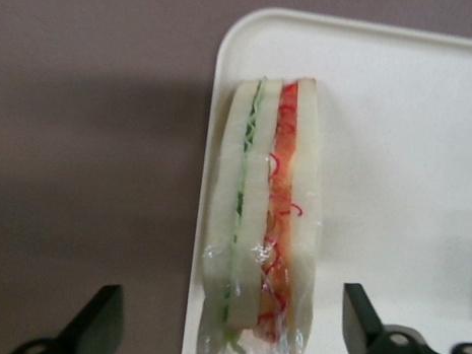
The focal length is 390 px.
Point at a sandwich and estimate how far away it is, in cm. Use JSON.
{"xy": [265, 220], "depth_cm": 17.0}
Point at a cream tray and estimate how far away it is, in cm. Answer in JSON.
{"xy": [417, 140], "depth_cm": 25.0}
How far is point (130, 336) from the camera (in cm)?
27.8
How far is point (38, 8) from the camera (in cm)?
24.7
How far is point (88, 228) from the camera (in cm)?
26.7
